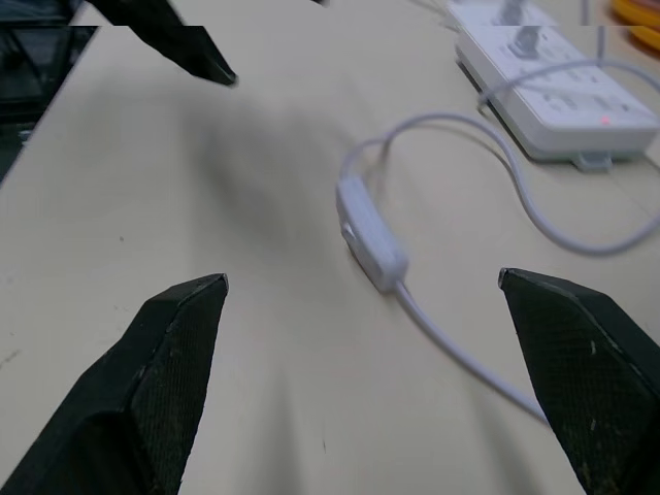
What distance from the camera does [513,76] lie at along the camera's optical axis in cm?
30.9

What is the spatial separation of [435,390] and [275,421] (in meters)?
0.07

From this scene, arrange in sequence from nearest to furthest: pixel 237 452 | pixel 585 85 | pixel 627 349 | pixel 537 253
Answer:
pixel 627 349
pixel 237 452
pixel 537 253
pixel 585 85

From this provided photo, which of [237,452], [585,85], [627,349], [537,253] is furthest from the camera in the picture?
[585,85]

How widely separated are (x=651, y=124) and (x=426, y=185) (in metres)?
0.17

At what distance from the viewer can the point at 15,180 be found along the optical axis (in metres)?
0.24

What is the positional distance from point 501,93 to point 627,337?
293 mm

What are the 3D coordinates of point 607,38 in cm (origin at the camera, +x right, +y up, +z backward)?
(31.5, 23.2, -44.7)

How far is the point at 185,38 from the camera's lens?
17.5cm

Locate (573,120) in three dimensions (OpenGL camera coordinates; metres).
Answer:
(0.172, 0.088, -0.278)

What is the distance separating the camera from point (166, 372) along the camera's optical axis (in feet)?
0.22

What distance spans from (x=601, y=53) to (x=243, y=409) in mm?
497

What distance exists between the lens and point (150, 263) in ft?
0.67

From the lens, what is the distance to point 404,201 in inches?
9.75

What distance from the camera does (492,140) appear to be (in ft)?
0.98

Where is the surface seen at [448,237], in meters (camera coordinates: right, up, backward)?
(0.069, 0.005, -0.229)

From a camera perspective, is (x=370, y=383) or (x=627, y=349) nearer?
(x=627, y=349)

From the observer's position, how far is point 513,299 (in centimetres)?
9.8

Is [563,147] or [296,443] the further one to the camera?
[563,147]

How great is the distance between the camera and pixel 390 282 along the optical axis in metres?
0.20

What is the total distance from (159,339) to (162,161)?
215mm

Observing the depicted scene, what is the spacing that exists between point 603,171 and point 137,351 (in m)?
0.32

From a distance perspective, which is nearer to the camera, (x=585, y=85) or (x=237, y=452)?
(x=237, y=452)
